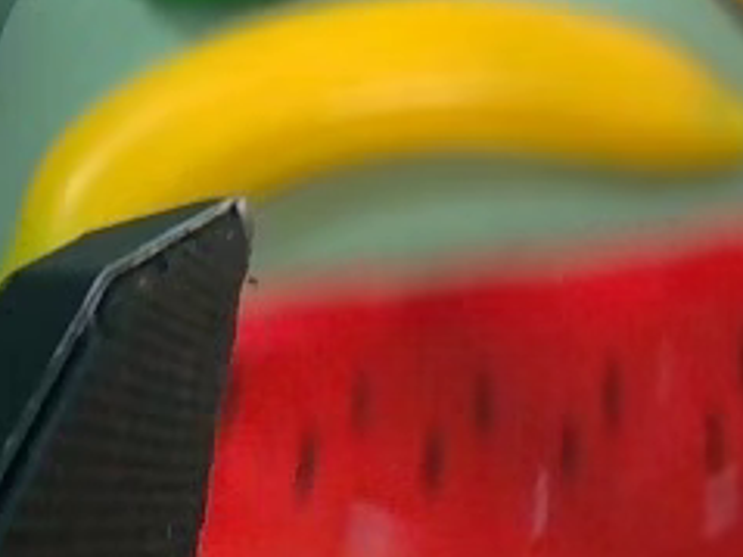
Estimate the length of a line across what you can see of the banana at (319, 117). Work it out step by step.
Physical span ≈ 13.3 cm
Opposite edges: (41, 163), (688, 58)
Span in the image = √((688 - 41)² + (163 - 58)²) = 655 px
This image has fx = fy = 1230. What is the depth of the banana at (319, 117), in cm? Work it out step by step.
Distance from the camera = focal length × physical span / span in the image = 1230 × 13.3 / 655 = 25.0 cm
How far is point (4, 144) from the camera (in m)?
0.277
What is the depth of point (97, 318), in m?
0.072
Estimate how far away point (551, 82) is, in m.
0.250
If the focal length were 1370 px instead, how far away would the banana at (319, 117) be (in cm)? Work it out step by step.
Distance from the camera = focal length × physical span / span in the image = 1370 × 13.3 / 655 = 27.8 cm
